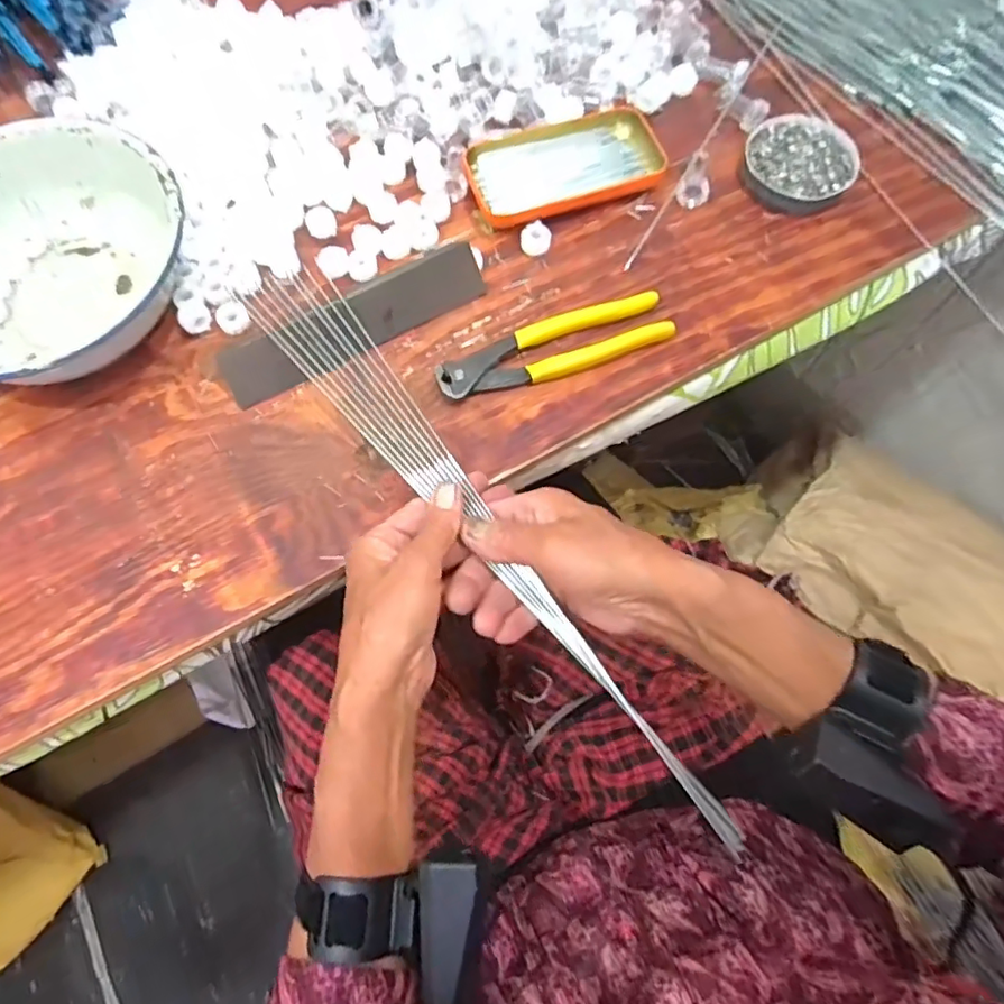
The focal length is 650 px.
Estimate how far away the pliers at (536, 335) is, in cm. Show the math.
Opposite edges: (437, 385), (668, 320)
Real span parallel to the image plane ≈ 16.7 cm
Span in pixels = sqrt((668 - 437)^2 + (385 - 320)^2) = 240 px
Distance from the camera = focal length * real span / span in pixels = 650 * 16.7 / 240 = 45.2 cm
